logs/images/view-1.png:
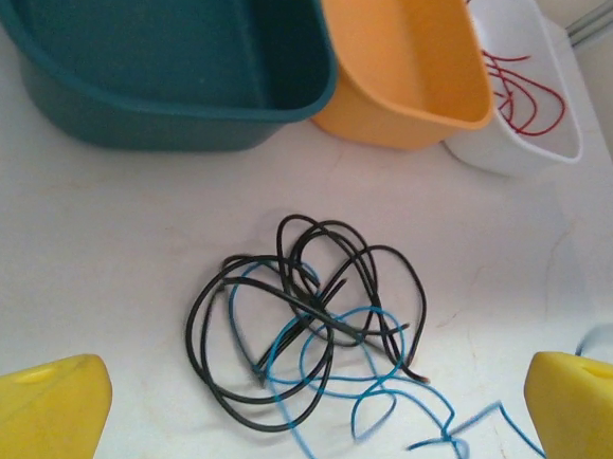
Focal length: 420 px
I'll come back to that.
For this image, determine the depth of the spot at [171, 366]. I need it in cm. around 20.7cm
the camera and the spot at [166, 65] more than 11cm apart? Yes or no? yes
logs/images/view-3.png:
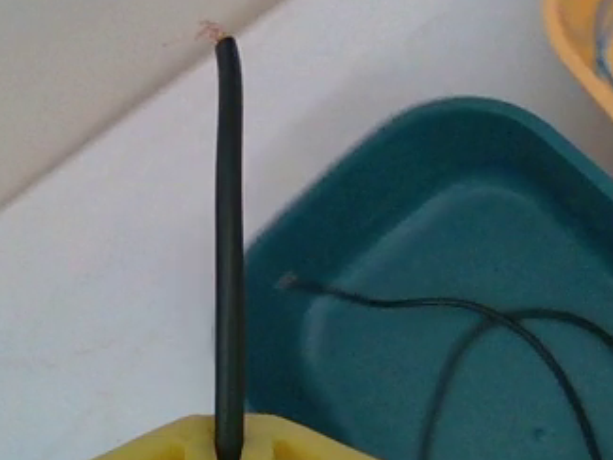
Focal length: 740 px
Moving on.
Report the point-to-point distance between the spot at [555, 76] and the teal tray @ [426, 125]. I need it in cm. around 8.5cm
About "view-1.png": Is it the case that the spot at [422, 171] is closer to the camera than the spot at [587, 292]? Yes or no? yes
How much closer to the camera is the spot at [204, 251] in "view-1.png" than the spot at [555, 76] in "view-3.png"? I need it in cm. 12.2cm
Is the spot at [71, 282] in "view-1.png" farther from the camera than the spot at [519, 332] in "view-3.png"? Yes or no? no
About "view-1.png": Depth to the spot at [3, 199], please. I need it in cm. around 18.9cm
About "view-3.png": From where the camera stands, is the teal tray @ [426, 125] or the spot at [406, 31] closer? the teal tray @ [426, 125]
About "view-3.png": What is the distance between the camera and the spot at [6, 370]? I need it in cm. around 44.5cm
